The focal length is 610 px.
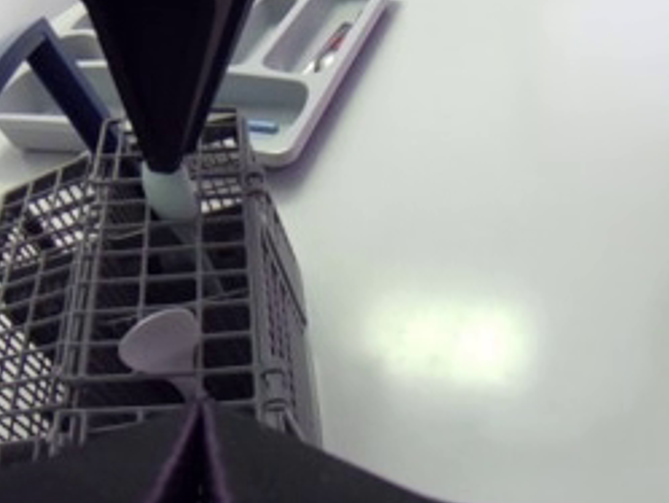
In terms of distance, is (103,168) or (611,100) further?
(611,100)

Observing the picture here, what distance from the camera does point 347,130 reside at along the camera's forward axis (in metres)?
0.47

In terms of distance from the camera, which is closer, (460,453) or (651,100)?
(460,453)

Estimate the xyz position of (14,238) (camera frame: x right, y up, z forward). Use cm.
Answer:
(-16.6, 0.7, 28.6)

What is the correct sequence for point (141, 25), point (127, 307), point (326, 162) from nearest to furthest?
point (141, 25), point (127, 307), point (326, 162)

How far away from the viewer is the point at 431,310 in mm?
344

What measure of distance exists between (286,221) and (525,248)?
0.530ft

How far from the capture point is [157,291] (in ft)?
0.76

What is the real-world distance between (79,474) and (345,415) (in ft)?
0.85

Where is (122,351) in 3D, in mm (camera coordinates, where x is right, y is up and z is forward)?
(-68, -33, 188)

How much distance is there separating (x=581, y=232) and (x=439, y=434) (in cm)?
15.5

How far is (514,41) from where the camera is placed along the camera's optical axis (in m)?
0.50

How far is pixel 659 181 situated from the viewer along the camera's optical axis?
1.203 ft

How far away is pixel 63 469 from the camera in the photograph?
64mm

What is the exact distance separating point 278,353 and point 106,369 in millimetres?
65

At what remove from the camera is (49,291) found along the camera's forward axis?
24.9 centimetres

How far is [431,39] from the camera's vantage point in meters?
0.53

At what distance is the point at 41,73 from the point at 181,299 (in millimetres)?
133

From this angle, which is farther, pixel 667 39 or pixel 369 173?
pixel 667 39

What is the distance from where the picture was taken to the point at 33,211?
297 mm

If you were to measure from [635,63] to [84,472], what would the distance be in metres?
0.51

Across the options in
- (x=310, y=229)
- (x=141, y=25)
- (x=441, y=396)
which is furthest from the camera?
(x=310, y=229)

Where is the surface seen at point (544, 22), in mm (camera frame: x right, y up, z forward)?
(199, 204, 509)
